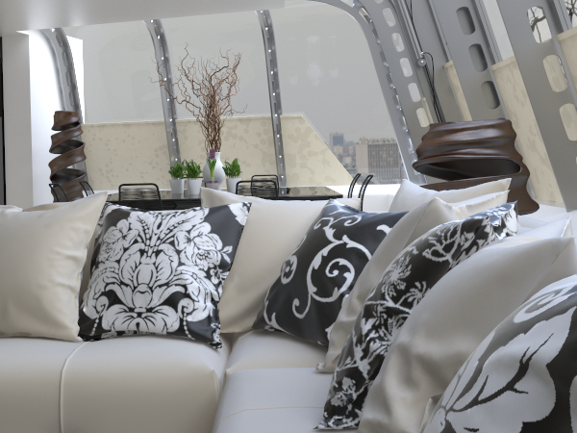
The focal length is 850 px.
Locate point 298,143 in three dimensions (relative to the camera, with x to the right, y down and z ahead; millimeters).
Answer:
(138, -1004, 11785)

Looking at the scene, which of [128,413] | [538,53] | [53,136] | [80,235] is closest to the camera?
[128,413]

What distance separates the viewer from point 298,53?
1142cm

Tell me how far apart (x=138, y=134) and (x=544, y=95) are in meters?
8.13

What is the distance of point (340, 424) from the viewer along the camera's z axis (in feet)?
5.89

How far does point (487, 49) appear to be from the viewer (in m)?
6.51

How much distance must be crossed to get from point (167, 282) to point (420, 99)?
7.23 meters

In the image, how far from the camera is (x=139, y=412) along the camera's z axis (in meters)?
2.47

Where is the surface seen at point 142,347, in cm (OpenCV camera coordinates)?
(-45, 40, 263)

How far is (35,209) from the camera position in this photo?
309cm

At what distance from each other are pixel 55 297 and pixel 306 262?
2.77 ft

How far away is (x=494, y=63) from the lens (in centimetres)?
650

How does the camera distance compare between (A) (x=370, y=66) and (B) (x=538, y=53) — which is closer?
(B) (x=538, y=53)

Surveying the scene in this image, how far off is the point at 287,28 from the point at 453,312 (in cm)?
1026

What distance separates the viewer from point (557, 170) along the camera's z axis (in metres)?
5.03

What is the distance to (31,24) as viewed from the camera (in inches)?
412

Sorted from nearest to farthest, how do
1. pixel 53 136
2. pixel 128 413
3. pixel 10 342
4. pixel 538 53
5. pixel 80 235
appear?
pixel 128 413 < pixel 10 342 < pixel 80 235 < pixel 538 53 < pixel 53 136

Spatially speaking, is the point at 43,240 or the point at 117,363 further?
the point at 43,240

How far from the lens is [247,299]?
9.61ft

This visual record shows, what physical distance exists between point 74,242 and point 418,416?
1824 mm

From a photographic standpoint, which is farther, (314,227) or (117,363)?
(314,227)

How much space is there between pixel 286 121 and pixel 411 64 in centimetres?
259

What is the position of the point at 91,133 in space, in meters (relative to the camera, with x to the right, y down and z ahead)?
(-2.91, -1.23, 12.42)
